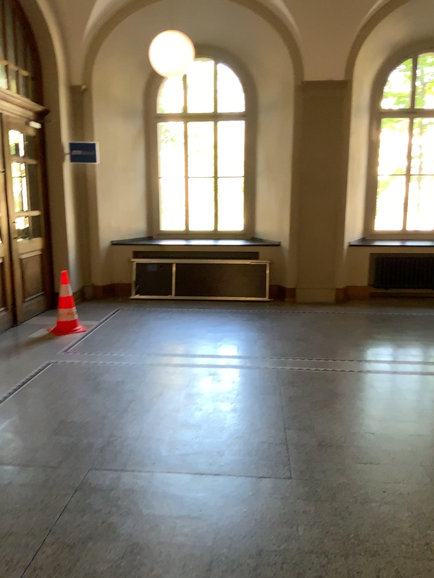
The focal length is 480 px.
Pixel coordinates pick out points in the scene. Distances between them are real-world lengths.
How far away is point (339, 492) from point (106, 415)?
176 cm

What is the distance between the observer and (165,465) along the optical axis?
291 centimetres

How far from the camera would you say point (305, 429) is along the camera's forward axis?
133 inches

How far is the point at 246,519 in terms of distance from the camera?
7.96 ft

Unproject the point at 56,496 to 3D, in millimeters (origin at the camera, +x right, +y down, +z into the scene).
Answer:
(-865, 1162, 2607)

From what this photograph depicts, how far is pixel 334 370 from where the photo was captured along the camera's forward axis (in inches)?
178

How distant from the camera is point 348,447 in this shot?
123 inches

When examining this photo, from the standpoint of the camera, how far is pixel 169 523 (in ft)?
7.84

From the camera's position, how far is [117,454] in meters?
3.05

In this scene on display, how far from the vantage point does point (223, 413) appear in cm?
362

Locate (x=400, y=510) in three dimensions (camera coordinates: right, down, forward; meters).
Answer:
(0.96, 1.18, 2.50)

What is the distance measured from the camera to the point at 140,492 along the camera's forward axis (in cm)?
264

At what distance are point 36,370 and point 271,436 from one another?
2374 millimetres

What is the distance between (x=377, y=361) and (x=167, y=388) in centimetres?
213

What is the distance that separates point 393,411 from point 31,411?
9.00 ft

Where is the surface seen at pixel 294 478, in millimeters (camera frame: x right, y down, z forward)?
(449, 1134, 2779)
